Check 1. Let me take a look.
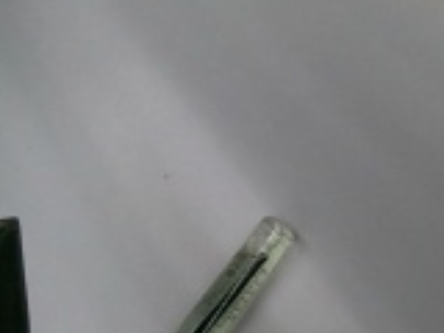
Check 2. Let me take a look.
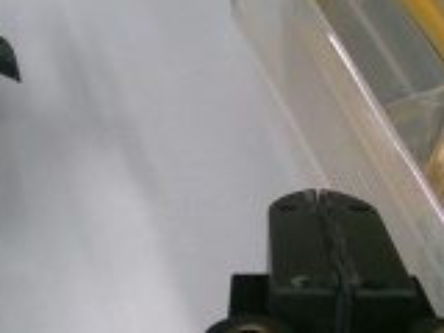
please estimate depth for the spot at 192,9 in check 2 Roughly 39.3cm.
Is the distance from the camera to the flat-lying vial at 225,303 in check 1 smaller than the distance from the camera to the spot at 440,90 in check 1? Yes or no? yes
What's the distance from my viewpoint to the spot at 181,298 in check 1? Around 16.5cm.
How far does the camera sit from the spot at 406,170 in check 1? Its depth is about 17.3cm.
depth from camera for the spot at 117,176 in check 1 Around 19.2cm.
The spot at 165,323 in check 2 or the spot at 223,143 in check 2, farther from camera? The spot at 223,143 in check 2 sits farther back.
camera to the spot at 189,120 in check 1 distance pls 19.8cm.
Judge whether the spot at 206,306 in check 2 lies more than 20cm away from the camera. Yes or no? yes
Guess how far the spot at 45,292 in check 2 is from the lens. Approximately 30.9cm.
